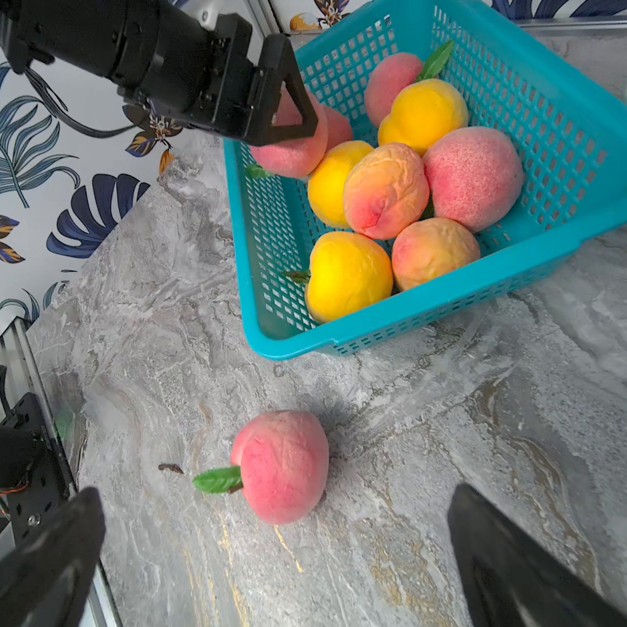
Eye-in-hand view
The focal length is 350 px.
Checking alignment with the basket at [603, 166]: does the arm go left or right?
=> Right.
What is the forward (approach-axis) distance from the jaw tips to the green leaf at [220, 479]? Report lengths in millimeters.
=> About 112 millimeters.
How far do the fingertips need to slide left or right to match up with the green leaf at [220, 479]? Report lengths in millimeters.
=> Left: 45 millimeters.
in the cam frame, jaws up or down toward the basket
=> Up.
Depth reading at the basket? Report lengths in millimeters.
=> About 213 millimeters.
